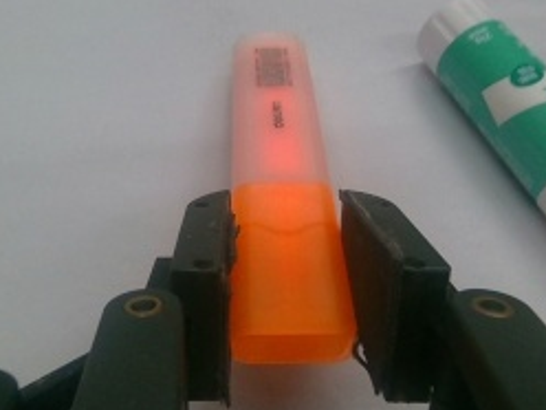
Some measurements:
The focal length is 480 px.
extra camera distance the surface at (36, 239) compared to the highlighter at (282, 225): 4 centimeters
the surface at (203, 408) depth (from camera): 11 centimeters
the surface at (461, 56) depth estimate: 16 centimeters
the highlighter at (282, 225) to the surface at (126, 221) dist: 6 centimeters
